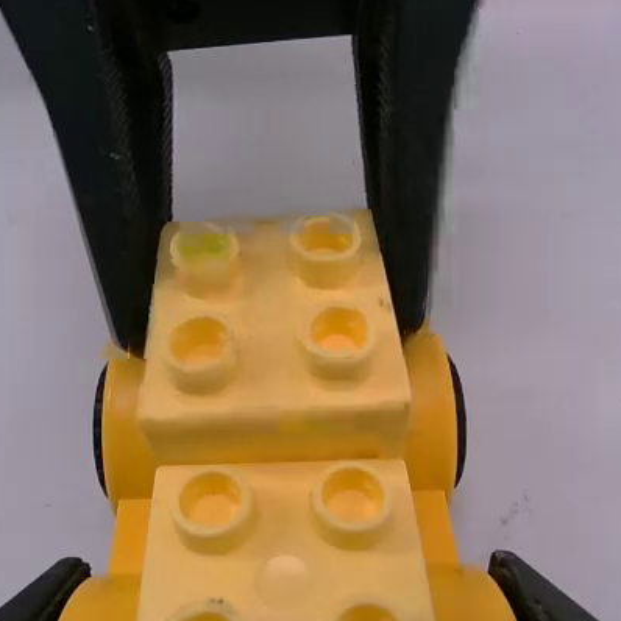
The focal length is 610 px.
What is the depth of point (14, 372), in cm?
14.1
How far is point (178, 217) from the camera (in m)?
0.180
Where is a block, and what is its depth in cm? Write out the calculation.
Pixel: (287, 617)
Opposite edges: (141, 596), (429, 596)
Size in pixels = 429 - 141 = 288 px
Real size ≈ 3.2 cm
Distance from the camera = focal length × real size / size in pixels = 610 × 3.2 / 288 = 6.8 cm
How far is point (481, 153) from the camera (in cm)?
20.1
